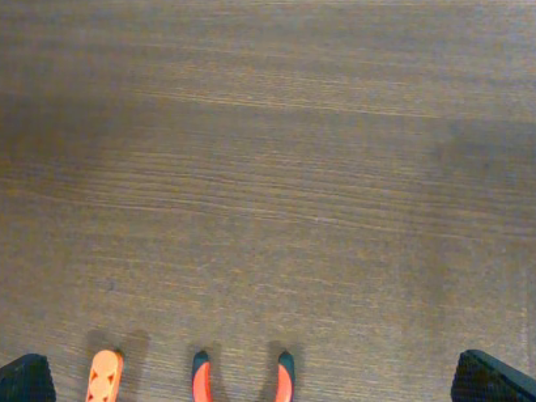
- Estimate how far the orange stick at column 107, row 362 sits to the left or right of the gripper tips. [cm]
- left by 10.7 centimeters
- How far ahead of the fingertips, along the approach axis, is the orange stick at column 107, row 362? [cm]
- about 15.8 centimeters
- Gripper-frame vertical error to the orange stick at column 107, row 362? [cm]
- down by 14.9 centimeters
